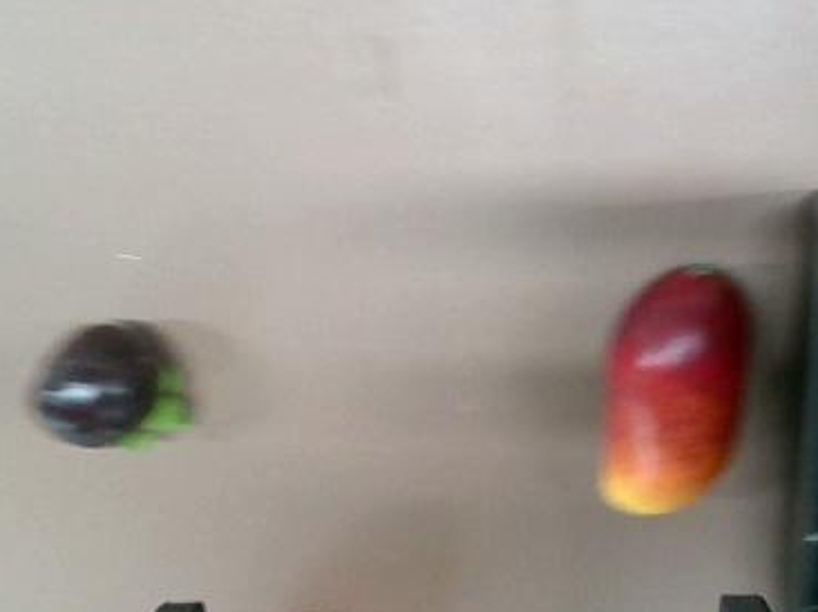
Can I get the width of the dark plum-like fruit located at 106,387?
7.4 cm.

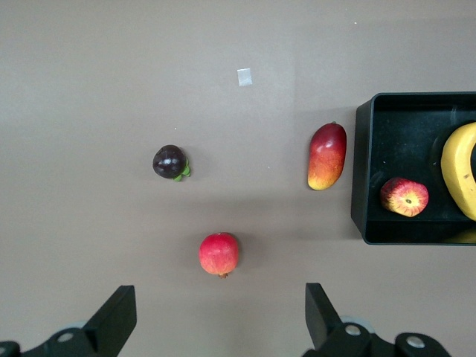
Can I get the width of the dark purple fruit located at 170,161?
5.9 cm.

